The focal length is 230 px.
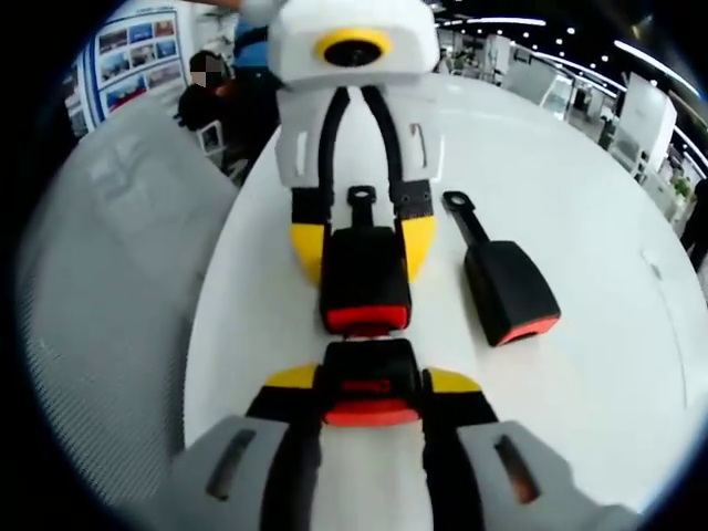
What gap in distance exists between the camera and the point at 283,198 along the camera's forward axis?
0.235 m

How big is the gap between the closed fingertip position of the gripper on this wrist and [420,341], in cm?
3.9

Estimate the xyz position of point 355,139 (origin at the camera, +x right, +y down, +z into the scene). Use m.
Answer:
(-0.014, -0.200, 0.321)

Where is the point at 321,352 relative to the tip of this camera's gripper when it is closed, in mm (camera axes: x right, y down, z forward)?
(-31, -10, 14)

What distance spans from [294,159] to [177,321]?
0.174m

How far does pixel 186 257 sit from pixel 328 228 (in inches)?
6.16

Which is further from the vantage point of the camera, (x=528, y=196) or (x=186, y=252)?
(x=528, y=196)

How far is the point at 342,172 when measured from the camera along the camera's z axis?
0.261 meters

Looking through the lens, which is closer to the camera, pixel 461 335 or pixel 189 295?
pixel 461 335

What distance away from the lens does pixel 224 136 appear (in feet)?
4.120

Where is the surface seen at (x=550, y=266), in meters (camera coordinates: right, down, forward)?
(0.175, -0.004, 0.170)

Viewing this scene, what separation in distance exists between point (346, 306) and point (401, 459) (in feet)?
0.310

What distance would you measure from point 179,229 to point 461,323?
26.1 centimetres

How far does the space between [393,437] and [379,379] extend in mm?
43

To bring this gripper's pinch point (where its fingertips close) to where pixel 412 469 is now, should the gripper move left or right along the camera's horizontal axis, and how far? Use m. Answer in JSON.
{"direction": "right", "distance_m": 0.022}

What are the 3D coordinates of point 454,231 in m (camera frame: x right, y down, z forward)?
(0.079, -0.034, 0.195)

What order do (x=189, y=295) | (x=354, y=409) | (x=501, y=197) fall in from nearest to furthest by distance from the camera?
(x=354, y=409) → (x=189, y=295) → (x=501, y=197)

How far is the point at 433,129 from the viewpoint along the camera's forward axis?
0.383 ft

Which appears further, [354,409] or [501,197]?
[501,197]

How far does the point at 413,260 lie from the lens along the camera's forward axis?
5.96 inches

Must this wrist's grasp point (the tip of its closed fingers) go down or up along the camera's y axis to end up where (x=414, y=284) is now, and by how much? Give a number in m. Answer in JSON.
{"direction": "up", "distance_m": 0.051}

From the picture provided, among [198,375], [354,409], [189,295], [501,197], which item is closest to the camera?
[354,409]

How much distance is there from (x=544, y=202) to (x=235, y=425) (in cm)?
35.2

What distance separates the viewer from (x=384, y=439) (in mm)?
106

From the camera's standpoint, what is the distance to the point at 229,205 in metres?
0.241

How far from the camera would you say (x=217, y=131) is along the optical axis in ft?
3.927

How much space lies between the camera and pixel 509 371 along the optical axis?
12.2 centimetres
